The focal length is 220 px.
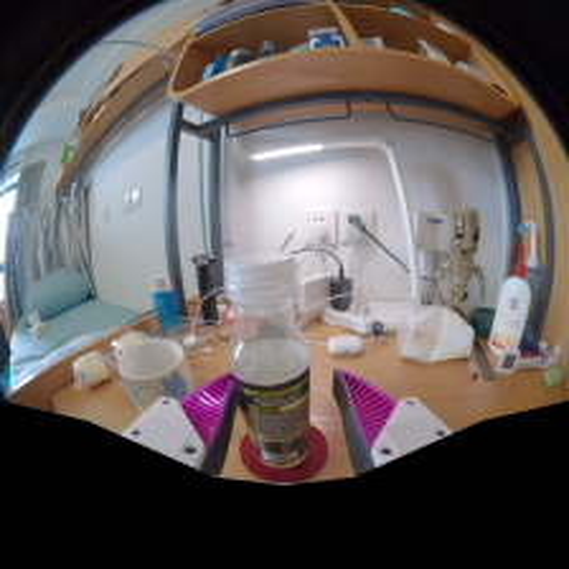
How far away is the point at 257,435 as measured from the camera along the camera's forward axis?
0.131m

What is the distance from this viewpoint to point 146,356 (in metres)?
0.224

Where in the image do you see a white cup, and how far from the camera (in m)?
[148, 369], 0.226 m

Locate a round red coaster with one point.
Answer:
(283, 473)

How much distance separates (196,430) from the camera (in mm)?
72

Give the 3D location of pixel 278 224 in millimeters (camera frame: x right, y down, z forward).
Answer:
(-21, -153, 566)

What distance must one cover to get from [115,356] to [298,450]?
322mm

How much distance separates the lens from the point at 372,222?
480mm

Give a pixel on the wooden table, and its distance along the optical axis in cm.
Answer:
(420, 387), 23.8 cm

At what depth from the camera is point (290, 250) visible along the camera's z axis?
0.570m

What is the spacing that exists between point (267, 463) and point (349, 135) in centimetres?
63.1

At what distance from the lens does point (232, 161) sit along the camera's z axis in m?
0.570

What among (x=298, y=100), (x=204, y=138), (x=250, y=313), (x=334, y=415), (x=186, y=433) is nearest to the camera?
(x=186, y=433)

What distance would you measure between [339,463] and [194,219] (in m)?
0.718

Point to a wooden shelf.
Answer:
(331, 72)

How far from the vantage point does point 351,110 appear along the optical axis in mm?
408

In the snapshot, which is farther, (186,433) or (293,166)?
(293,166)

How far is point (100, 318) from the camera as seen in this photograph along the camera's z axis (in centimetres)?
77.3

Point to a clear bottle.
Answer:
(273,356)

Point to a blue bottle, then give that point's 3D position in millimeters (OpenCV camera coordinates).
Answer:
(166, 308), at (-238, 50, 394)

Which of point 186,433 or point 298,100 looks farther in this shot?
point 298,100

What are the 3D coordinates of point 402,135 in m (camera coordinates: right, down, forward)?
(0.290, -0.366, 0.398)

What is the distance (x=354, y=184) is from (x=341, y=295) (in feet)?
0.888
